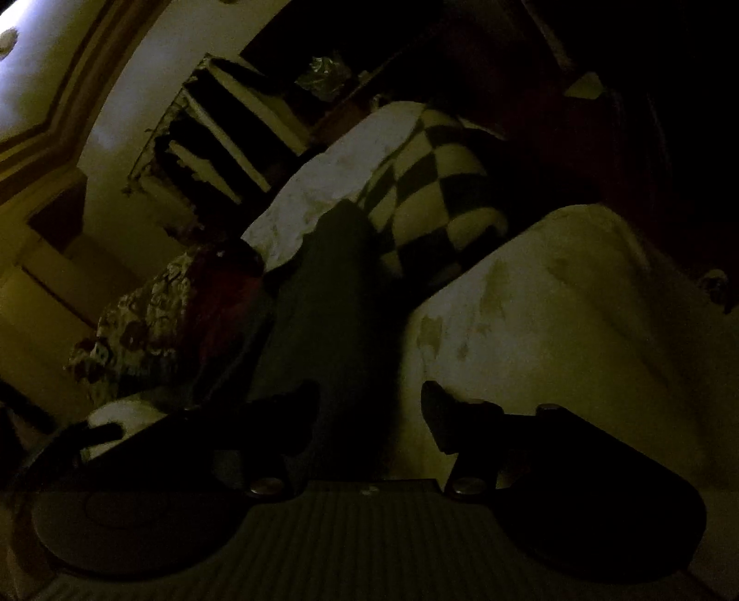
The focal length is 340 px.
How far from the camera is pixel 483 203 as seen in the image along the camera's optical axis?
8.44 inches

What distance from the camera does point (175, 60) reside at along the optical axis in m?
1.506

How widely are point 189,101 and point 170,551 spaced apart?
2338mm

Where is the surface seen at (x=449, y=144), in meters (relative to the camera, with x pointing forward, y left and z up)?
(0.258, -0.063, 0.133)

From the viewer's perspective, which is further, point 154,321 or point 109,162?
point 109,162

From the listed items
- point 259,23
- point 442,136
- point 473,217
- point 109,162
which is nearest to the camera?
point 473,217

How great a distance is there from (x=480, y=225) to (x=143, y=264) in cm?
291.4

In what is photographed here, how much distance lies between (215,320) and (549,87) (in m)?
1.735

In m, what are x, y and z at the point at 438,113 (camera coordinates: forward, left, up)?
(0.293, -0.063, 0.187)

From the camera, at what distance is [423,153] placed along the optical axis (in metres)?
0.273

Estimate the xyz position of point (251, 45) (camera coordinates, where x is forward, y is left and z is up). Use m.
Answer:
(1.479, 0.719, 1.518)

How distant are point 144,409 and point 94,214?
258.1 cm

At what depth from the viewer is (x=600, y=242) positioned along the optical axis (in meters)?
0.162

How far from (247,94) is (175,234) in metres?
1.055

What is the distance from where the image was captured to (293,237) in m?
0.856

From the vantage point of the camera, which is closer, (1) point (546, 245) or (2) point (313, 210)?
(1) point (546, 245)

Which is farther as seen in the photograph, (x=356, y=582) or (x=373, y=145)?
(x=373, y=145)

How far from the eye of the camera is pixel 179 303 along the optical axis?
0.761 m

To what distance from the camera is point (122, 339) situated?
645 mm

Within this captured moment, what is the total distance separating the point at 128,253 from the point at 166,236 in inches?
20.51

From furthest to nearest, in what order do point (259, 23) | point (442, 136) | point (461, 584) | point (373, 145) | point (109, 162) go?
point (109, 162), point (259, 23), point (373, 145), point (442, 136), point (461, 584)

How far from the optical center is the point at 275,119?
5.588 ft

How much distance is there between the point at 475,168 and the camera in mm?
234
